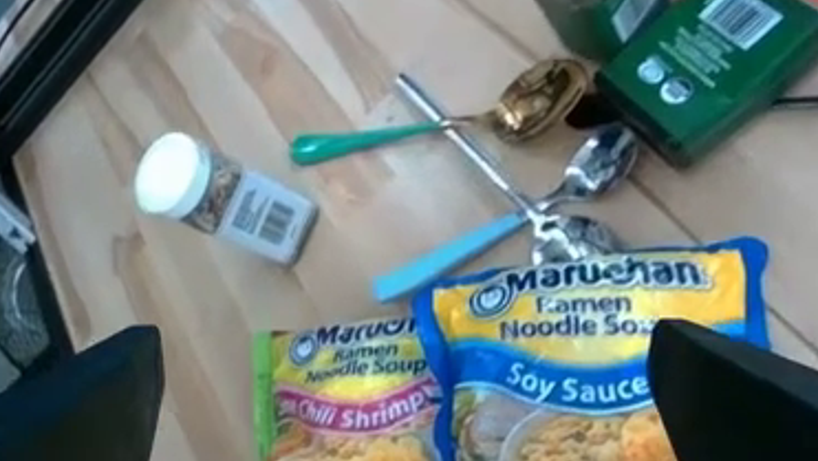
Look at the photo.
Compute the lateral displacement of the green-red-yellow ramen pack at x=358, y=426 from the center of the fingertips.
left: 1.0cm
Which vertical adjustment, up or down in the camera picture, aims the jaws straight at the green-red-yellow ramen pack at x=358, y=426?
down
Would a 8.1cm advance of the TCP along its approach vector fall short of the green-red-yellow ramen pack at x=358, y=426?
yes
